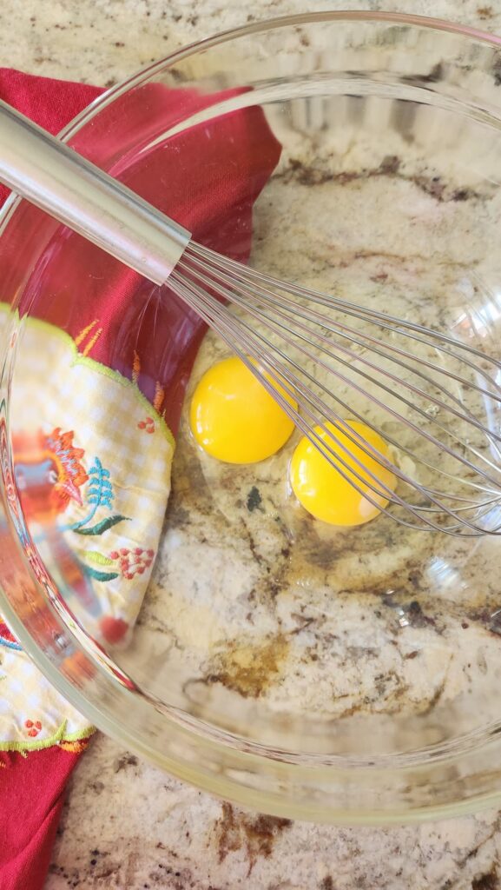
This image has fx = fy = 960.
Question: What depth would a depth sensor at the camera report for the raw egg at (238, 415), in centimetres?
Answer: ~36.5cm

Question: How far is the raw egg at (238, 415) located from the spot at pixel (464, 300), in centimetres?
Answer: ~10.1cm

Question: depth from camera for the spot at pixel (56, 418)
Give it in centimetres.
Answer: ~34.2cm

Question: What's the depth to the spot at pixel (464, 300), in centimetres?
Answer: ~37.8cm

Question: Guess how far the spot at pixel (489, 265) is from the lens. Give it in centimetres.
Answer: ~37.1cm

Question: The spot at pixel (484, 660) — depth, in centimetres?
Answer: ~34.6cm

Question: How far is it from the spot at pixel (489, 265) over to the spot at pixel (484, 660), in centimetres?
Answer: ~14.9cm

